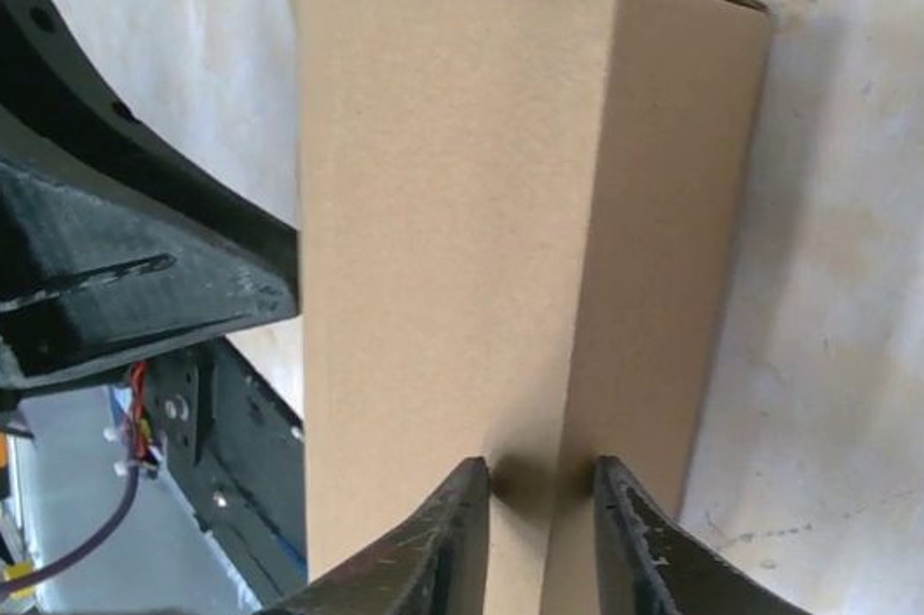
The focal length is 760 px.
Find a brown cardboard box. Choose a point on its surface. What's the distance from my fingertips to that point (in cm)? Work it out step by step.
Where the fingertips would meet: at (541, 471), depth: about 14.9 cm
Brown cardboard box: at (527, 114), depth: about 12.7 cm
Ahead = object depth - fingertip depth = 12.7 - 14.9 = -2.2 cm
Right of the fingertips: about -0.2 cm
Down from the fingertips: about -6.3 cm
Distance = sqrt(ahead^2 + right^2 + down^2) = sqrt((-2.2)^2 + (-0.2)^2 + (-6.3)^2) = 6.7 cm
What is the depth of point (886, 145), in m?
0.14
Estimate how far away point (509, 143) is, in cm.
13.1
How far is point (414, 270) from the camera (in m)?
0.16
